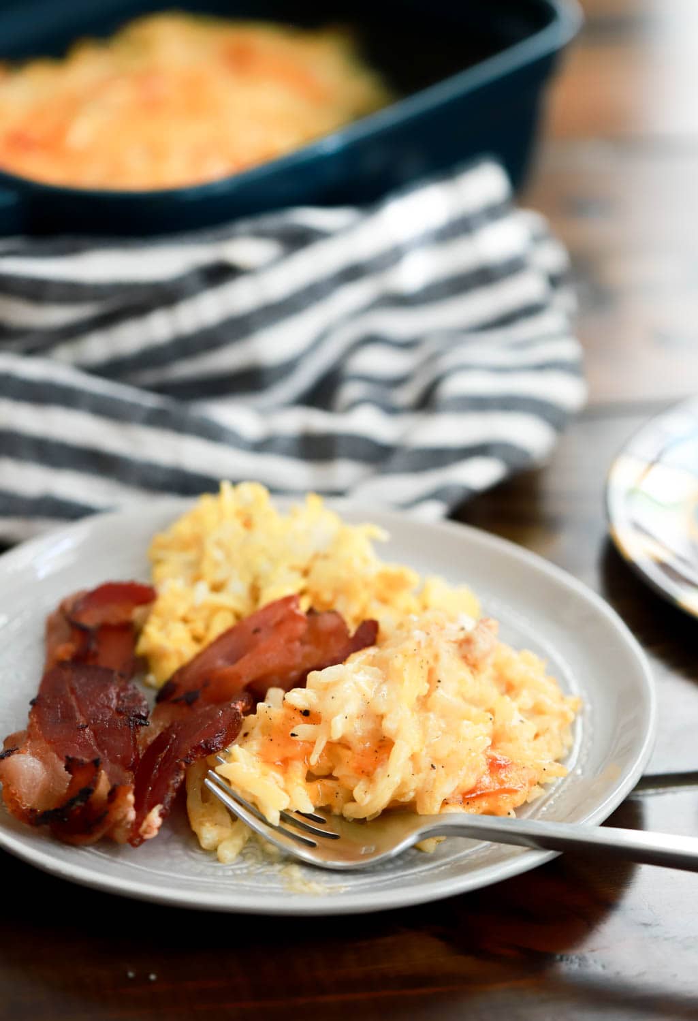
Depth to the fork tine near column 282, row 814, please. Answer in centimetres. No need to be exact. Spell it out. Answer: Fifty-seven centimetres
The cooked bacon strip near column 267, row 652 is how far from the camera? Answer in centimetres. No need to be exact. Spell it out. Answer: Sixty-two centimetres
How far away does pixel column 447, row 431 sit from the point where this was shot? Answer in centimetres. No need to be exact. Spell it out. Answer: Eighty centimetres
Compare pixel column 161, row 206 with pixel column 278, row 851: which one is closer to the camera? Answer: Pixel column 278, row 851
